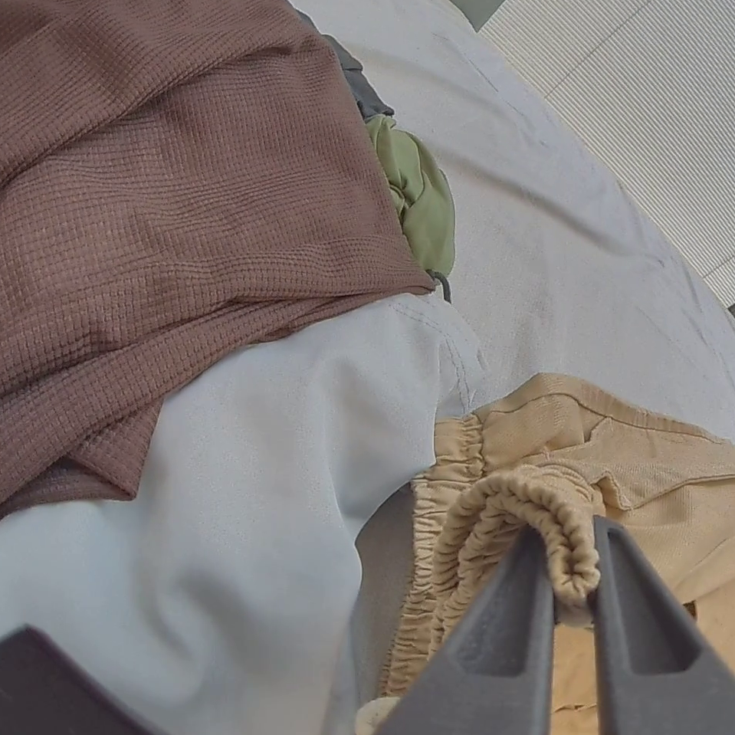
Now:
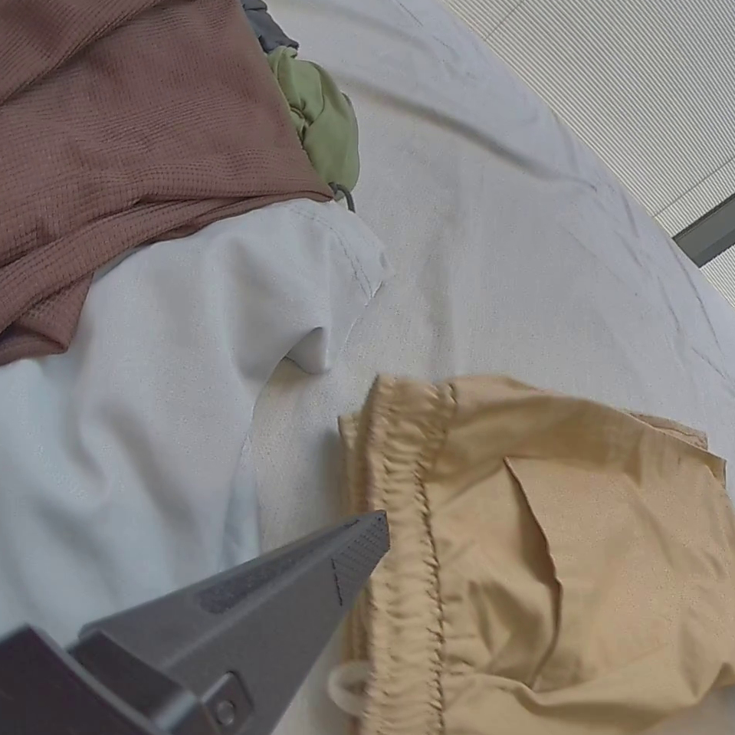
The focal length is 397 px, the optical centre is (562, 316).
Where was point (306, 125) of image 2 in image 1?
[406, 206]
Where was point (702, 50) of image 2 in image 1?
out of view
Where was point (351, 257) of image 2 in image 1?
[457, 364]
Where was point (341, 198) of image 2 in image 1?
[438, 287]
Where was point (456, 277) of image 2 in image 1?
[546, 372]
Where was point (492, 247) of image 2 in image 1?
[577, 335]
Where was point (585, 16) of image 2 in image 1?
[650, 87]
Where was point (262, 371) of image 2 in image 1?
[367, 509]
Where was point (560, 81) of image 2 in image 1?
[623, 151]
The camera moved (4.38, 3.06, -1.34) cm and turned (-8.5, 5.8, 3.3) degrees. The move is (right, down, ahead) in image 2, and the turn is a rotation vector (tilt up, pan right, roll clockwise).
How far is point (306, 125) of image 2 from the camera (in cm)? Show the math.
Same point in image 1: (406, 206)
Lens distortion: too large to triangulate
Depth ≈ 20.5 cm
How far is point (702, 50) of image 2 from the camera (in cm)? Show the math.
Same point in image 1: out of view, so can't triangulate
Depth ≈ 105.4 cm
